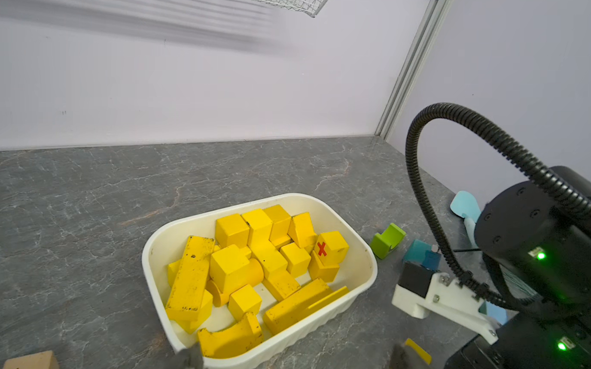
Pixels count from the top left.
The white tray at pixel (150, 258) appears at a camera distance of 10.9 in.
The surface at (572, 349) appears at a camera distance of 7.0 in.
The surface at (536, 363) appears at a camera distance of 7.4 in.
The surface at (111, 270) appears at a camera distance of 12.7 in.
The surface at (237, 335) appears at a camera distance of 11.2 in.
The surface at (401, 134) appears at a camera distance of 34.8 in.
